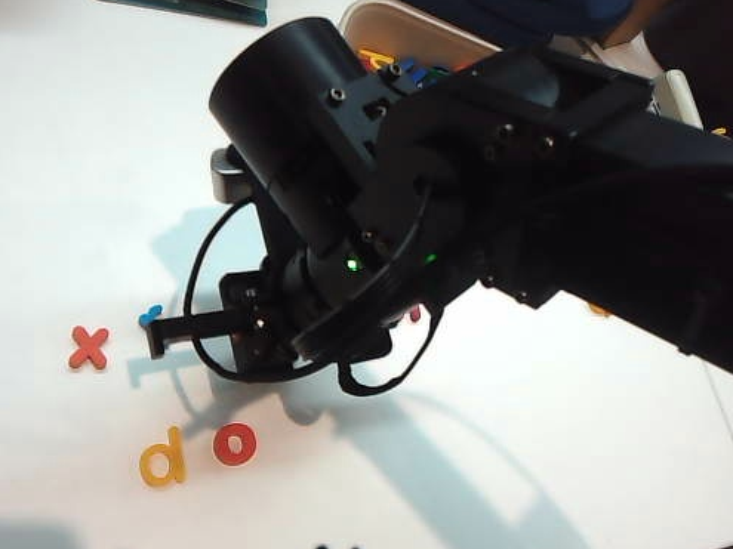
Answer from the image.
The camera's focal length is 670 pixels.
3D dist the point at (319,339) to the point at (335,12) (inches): 15.9
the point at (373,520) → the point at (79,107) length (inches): 13.2
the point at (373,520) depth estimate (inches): 16.2
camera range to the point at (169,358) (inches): 16.3
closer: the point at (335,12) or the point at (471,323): point at (471,323)
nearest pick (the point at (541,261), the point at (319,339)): point at (541,261)
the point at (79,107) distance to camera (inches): 18.6
